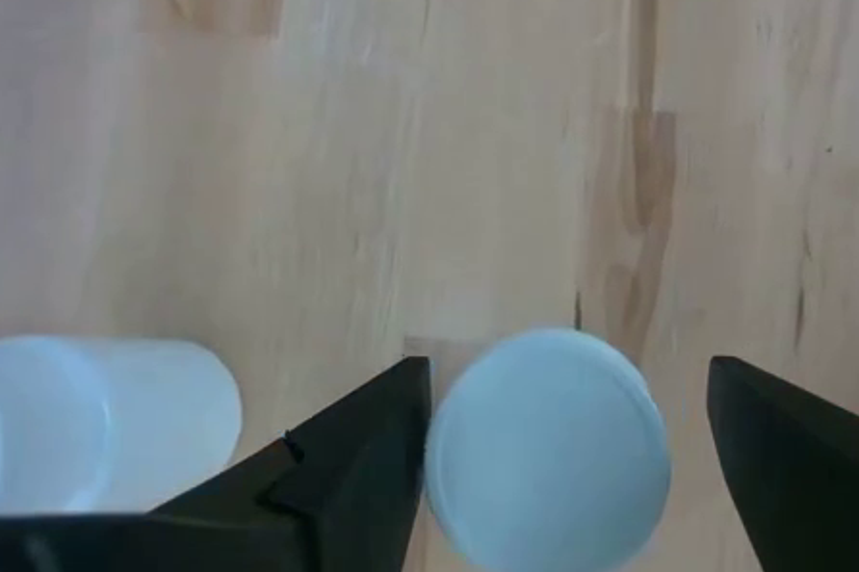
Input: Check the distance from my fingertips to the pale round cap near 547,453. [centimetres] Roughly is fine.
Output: around 2 cm
